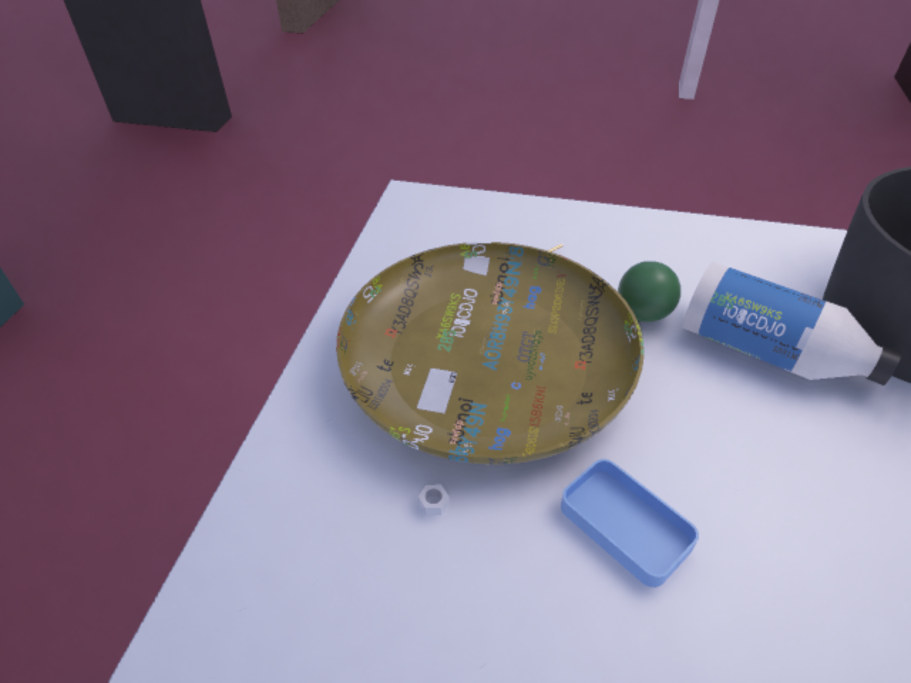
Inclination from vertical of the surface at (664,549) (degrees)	90°
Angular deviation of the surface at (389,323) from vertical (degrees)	68°
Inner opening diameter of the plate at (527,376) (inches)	10.0in
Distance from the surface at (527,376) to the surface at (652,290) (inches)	5.3in
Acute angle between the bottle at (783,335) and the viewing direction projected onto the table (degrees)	54°
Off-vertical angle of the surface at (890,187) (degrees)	3°
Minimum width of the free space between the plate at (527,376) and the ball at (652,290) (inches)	0.2in
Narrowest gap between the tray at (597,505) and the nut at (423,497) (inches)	3.2in
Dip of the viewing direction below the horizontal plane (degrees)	45°
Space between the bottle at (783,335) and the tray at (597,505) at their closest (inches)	6.5in
